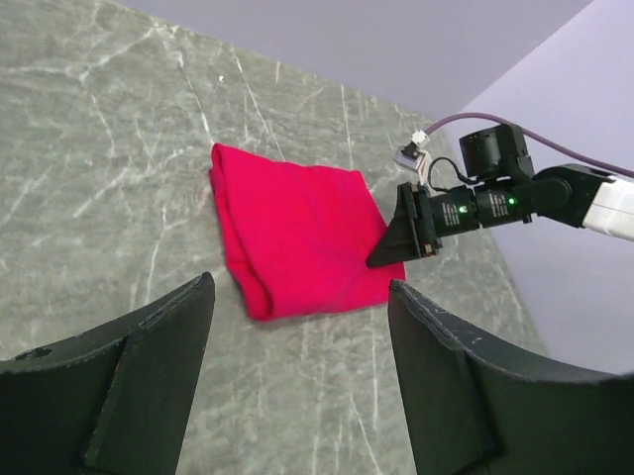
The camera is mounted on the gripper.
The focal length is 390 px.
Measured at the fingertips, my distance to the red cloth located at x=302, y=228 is 335 millimetres.
